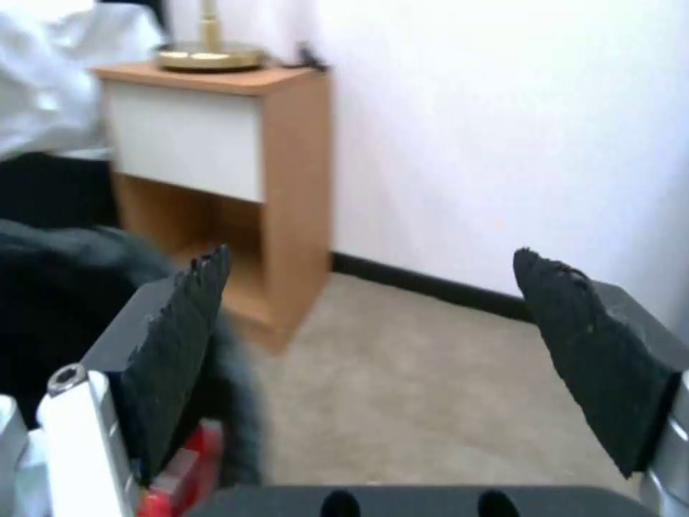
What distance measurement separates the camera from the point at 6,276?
262mm

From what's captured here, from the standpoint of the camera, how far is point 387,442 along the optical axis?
2.109 ft

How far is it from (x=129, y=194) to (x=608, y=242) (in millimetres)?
1096

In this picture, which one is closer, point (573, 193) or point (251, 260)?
point (573, 193)

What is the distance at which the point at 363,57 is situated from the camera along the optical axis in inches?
33.30

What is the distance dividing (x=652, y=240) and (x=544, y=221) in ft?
0.694

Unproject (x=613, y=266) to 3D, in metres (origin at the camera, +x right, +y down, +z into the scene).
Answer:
(0.616, 0.011, 0.793)

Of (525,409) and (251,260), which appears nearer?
(525,409)

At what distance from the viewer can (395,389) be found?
734 mm

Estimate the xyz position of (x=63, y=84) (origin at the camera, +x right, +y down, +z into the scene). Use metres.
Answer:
(-0.567, -0.266, 0.701)

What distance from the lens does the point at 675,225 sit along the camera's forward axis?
72.7cm

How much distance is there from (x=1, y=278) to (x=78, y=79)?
65.8 centimetres

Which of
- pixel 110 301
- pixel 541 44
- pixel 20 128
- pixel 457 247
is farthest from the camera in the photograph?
pixel 457 247

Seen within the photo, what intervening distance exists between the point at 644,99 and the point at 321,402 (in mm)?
781

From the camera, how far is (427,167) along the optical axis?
87.3 centimetres

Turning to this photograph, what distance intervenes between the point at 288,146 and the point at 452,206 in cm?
42.8

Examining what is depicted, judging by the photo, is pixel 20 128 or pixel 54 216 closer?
pixel 20 128

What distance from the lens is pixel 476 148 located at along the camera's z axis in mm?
820

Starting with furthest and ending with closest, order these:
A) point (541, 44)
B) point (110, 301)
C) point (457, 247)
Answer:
point (457, 247) → point (541, 44) → point (110, 301)

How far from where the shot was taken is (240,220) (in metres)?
1.085

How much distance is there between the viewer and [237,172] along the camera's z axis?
670mm

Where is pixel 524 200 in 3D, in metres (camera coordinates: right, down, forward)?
(0.423, -0.104, 0.817)

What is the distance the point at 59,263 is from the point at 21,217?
0.631 metres
